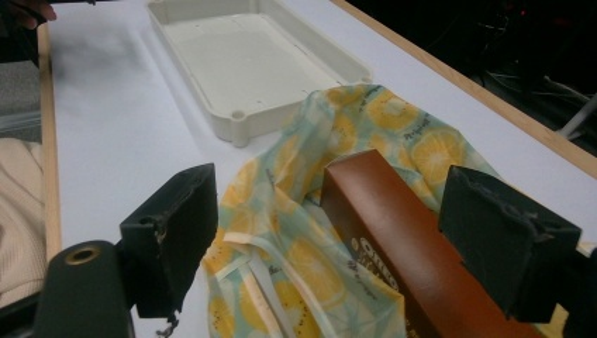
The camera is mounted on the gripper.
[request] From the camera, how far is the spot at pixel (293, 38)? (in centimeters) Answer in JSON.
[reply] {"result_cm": 49.1}
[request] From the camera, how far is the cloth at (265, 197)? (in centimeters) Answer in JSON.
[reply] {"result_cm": 23.7}
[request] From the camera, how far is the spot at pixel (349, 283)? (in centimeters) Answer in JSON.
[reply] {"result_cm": 17.7}
